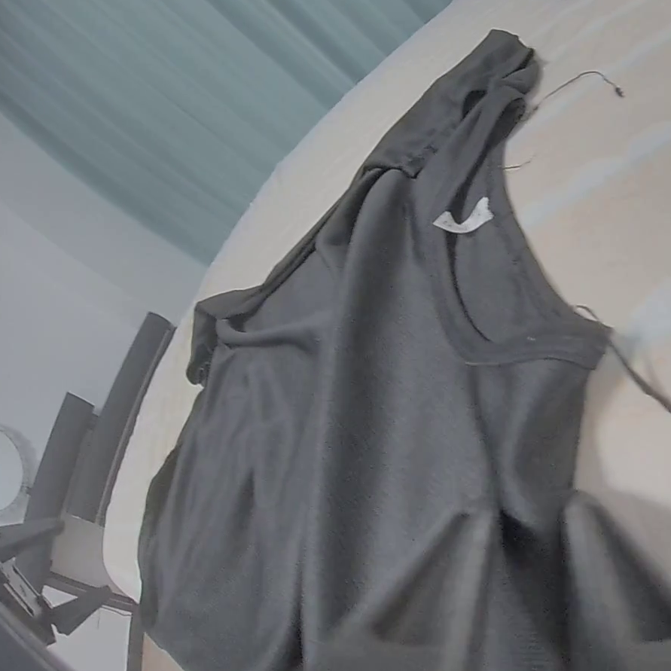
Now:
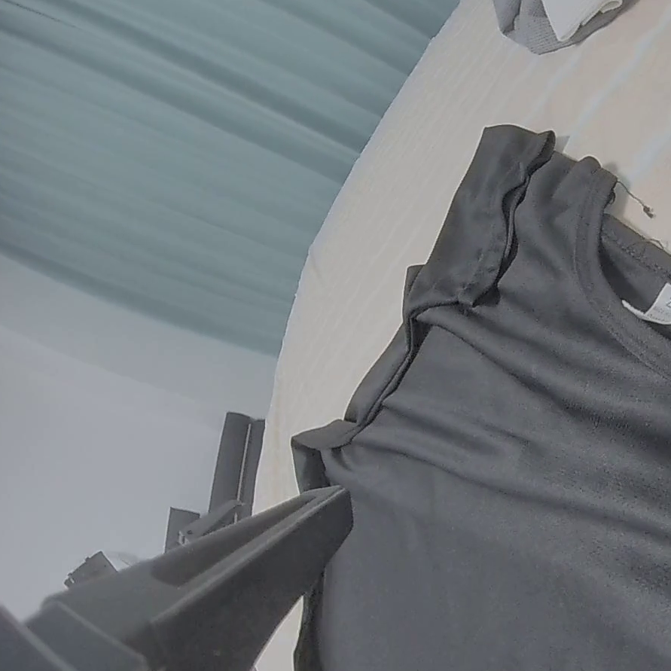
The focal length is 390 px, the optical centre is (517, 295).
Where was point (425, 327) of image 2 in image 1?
[367, 186]
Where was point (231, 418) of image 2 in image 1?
[151, 319]
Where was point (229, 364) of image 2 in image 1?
[164, 265]
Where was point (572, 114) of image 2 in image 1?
[572, 33]
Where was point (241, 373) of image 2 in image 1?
[173, 275]
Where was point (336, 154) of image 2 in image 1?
[331, 79]
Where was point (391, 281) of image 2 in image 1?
[349, 172]
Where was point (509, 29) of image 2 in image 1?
out of view
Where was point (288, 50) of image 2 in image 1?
out of view
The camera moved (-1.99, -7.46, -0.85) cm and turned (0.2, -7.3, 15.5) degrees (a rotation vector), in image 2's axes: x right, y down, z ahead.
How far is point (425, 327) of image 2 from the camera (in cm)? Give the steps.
In image 1: (367, 186)
Lens distortion: too large to triangulate
Estimated depth ~ 31.6 cm
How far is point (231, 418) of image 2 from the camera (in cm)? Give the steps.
In image 1: (151, 319)
Lens distortion: too large to triangulate
Estimated depth ~ 201.6 cm
